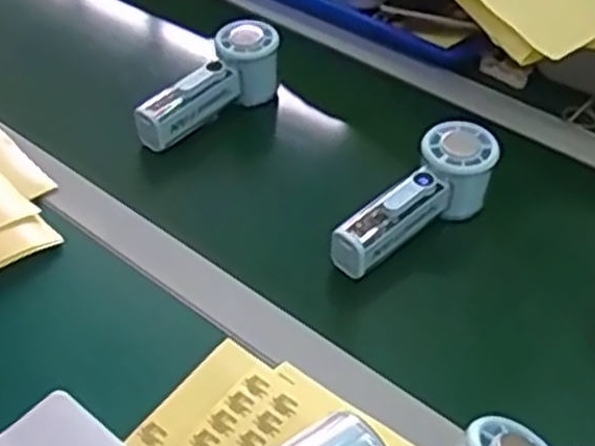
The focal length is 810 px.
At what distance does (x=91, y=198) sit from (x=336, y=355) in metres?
0.233

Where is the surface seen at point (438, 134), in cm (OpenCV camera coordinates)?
(10.9, -6.8, 63.3)

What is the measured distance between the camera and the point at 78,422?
0.482 metres

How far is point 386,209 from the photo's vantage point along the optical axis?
0.598m

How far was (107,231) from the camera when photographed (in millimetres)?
637

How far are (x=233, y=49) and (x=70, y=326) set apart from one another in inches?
11.05

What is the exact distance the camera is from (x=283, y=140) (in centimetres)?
80.0

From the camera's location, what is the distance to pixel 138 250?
0.636 metres

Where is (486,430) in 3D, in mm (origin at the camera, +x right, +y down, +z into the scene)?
(100, 110, 430)

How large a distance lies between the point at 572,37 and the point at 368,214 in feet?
0.772

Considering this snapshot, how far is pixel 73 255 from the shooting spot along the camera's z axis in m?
0.602

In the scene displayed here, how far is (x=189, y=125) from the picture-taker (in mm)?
705

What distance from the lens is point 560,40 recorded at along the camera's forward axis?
2.191 ft

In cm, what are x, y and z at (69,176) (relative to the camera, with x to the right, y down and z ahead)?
(-18.9, -3.8, 65.9)

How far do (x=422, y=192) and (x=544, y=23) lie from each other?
18.8cm

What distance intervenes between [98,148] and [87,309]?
1303 mm

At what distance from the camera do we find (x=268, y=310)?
613mm
